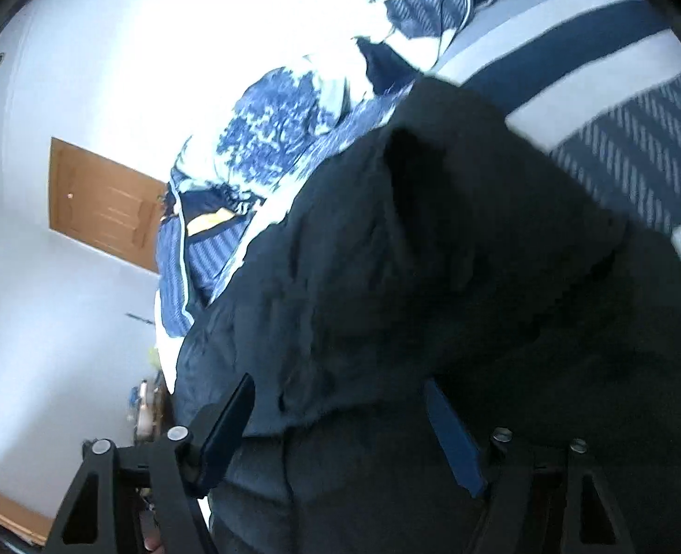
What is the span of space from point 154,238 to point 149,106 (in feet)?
3.659

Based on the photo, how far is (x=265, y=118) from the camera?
0.515m

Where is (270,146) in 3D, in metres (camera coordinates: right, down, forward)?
(-0.149, -0.283, 0.557)

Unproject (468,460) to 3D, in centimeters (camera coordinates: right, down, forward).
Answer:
(3.8, 5.3, 6.5)

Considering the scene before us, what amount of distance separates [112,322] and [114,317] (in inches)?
2.17

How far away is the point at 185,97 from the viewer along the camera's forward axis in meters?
1.272

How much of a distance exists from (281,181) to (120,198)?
1871 millimetres

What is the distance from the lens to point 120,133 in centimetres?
129.8

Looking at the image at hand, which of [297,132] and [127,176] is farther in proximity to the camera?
[127,176]

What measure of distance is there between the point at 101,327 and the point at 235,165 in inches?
79.89

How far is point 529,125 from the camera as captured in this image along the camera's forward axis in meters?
0.165

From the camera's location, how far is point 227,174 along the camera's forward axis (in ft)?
2.176

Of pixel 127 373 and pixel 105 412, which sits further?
pixel 127 373

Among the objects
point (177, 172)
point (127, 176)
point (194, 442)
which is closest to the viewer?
point (194, 442)

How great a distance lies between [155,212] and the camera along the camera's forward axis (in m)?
1.814

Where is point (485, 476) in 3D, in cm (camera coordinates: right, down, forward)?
(3.9, 5.2, 5.5)

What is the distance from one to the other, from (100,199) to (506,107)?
8.219 feet

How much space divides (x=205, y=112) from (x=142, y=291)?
1649 mm

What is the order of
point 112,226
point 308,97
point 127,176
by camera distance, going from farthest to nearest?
point 112,226, point 127,176, point 308,97

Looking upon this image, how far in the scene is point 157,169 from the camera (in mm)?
1570

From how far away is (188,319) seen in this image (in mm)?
756

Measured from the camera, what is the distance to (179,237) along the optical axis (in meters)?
0.763

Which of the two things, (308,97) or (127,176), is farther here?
(127,176)
